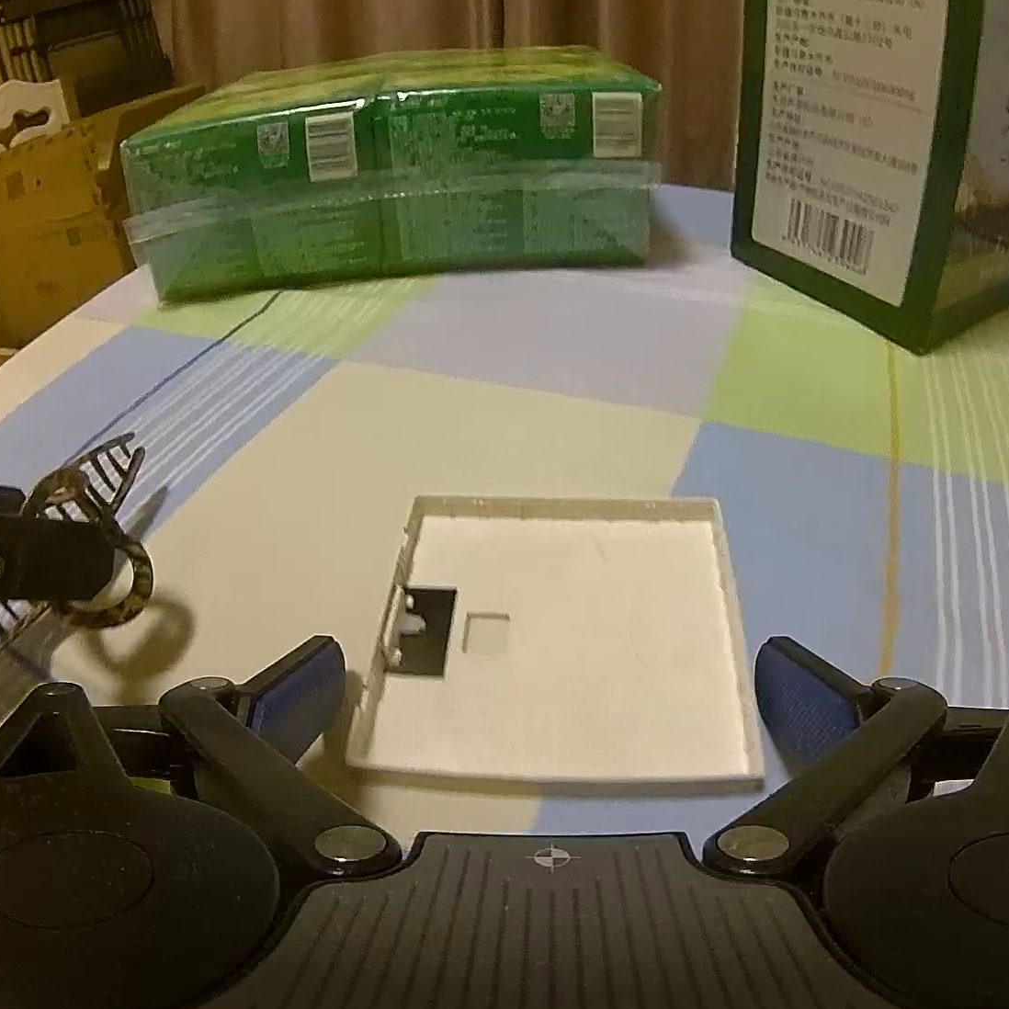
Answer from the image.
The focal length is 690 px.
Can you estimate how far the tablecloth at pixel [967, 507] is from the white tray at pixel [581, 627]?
About 13.7 centimetres.

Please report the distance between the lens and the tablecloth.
About 20.0 centimetres.

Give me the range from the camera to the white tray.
About 16.9 centimetres.

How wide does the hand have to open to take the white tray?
About 9.0 centimetres.

